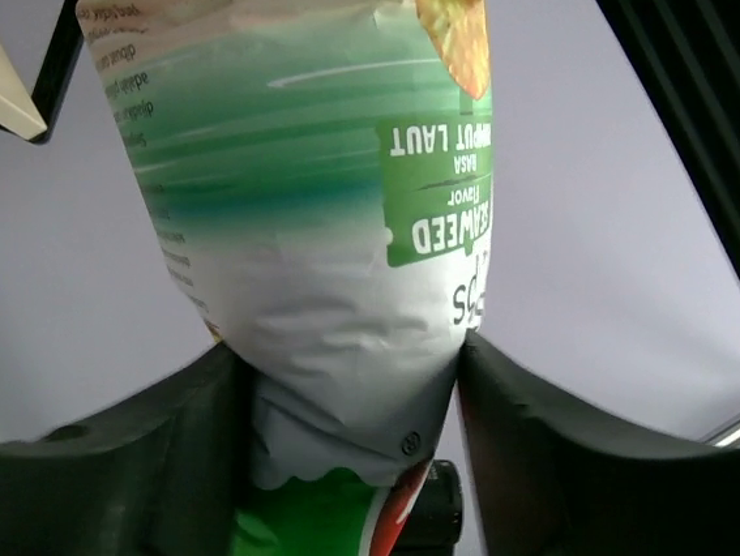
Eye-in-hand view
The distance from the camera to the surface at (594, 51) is 69.6cm.
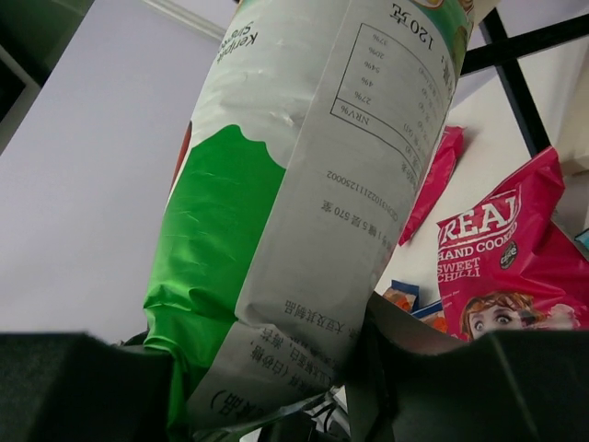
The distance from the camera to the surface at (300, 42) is 9.4cm.
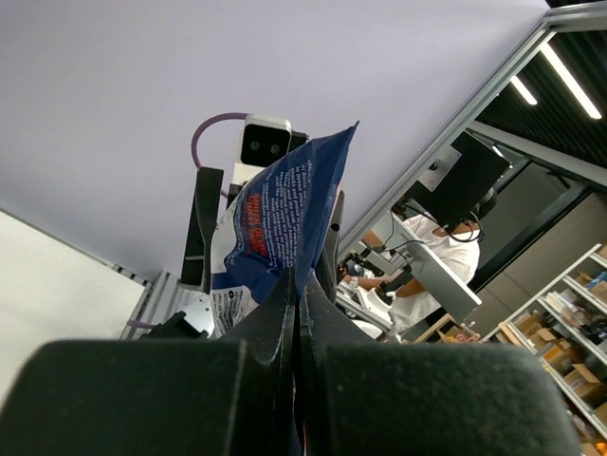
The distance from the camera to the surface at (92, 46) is 64.6cm.
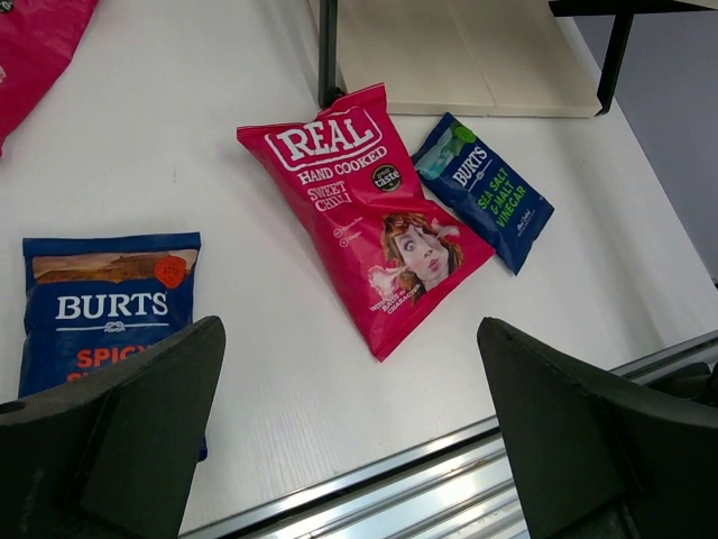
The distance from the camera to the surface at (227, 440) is 36.7cm.
